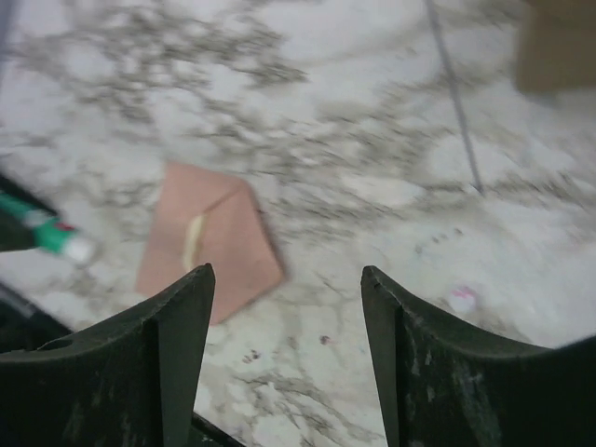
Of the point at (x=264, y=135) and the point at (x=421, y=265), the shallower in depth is the point at (x=421, y=265).
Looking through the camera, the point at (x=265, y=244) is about 0.362 m away.
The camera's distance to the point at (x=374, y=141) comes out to 0.337 m.
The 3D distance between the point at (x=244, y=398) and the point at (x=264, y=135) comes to 0.276 m.
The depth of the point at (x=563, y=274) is 0.273 m.
